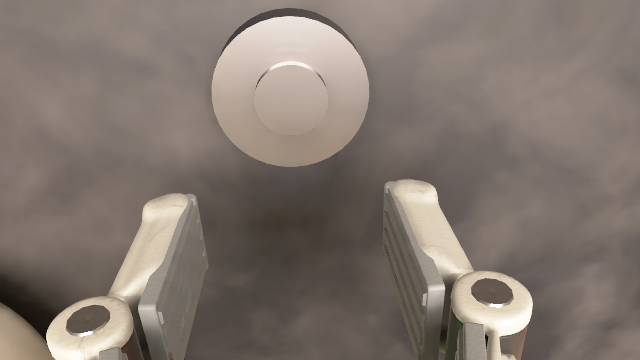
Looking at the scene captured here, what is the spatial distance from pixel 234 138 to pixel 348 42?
0.164 feet

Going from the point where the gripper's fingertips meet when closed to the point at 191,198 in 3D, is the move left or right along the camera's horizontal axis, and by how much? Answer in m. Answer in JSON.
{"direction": "left", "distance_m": 0.027}

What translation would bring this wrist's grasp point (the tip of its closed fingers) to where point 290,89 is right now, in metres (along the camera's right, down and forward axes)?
(-0.003, -0.048, 0.032)

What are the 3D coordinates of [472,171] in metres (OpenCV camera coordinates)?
(0.060, -0.003, 0.206)

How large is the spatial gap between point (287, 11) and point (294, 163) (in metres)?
0.051

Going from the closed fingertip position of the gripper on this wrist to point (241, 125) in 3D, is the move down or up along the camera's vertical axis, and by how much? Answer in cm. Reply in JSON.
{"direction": "up", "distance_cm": 3.7}

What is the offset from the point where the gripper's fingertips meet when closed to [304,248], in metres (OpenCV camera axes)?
(0.000, 0.010, 0.083)

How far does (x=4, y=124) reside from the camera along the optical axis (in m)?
0.184

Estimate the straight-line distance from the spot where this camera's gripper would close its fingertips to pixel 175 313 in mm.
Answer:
35

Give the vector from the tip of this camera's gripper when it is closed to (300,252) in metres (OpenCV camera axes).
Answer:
(-0.002, 0.012, 0.084)

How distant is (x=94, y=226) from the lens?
8.14 inches

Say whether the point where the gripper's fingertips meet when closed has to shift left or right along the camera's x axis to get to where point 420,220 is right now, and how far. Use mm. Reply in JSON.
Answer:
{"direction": "right", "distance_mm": 30}

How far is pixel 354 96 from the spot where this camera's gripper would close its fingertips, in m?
0.063

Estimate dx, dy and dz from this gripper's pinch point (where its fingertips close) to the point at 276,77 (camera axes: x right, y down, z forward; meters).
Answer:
(-0.007, -0.051, 0.029)

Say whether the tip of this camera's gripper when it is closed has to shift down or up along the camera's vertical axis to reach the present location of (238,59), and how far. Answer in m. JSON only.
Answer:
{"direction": "up", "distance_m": 0.057}

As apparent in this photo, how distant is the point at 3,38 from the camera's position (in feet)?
0.558

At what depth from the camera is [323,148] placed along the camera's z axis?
18.2 cm

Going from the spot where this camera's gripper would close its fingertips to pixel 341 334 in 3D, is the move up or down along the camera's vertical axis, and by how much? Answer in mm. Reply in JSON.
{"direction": "down", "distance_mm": 54}

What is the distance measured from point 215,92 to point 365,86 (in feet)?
0.161

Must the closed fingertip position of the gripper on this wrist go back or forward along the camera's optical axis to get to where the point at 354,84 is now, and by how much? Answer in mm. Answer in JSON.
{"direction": "forward", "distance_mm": 36}
